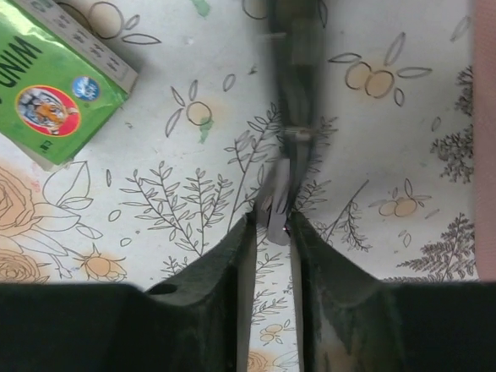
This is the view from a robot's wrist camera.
Checking alignment with the green Wind Oil box at (8, 58): does the arm go left or right? Use a full sentence.
To center on the green Wind Oil box at (8, 58), the arm must translate left.
Checking: how far is the green Wind Oil box at (8, 58) from my camera right now? Roughly is fine. Use a full sentence.
From the lens, the green Wind Oil box at (8, 58) is about 9 cm away.
